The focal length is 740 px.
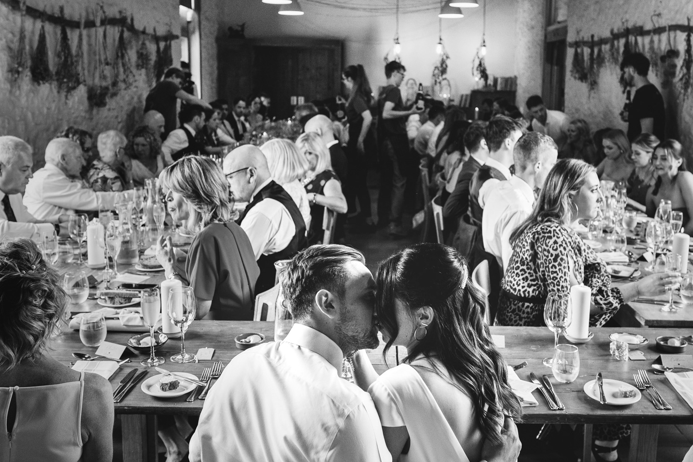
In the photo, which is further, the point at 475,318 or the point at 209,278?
the point at 209,278

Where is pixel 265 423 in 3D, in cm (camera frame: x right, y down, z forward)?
(-15, 35, 135)

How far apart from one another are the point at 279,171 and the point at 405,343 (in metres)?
2.67

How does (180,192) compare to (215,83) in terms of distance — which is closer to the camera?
(180,192)

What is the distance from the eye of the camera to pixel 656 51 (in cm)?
735

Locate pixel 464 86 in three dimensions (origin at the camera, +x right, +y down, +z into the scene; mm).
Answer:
(2226, -2720, 13913)

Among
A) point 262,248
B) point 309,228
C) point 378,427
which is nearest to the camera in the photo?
point 378,427

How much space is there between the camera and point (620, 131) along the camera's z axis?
639cm

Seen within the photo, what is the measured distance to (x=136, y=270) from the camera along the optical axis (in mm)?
3514

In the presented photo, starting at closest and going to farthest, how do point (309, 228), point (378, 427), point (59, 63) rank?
point (378, 427) → point (309, 228) → point (59, 63)

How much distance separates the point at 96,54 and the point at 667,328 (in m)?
6.53

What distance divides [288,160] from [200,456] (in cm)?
277

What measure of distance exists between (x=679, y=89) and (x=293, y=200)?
4.70 metres

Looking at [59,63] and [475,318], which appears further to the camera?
[59,63]

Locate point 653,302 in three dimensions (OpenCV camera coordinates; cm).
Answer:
(124, 29, 294)

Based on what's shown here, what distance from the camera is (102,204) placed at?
4.89 m

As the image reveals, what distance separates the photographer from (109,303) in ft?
9.47

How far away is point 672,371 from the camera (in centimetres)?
217

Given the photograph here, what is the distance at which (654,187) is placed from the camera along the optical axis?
205 inches

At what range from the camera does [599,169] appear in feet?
21.7

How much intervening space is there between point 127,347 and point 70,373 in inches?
29.3

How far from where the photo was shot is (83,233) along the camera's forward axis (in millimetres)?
3671

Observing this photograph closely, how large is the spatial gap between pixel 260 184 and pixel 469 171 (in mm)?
1548
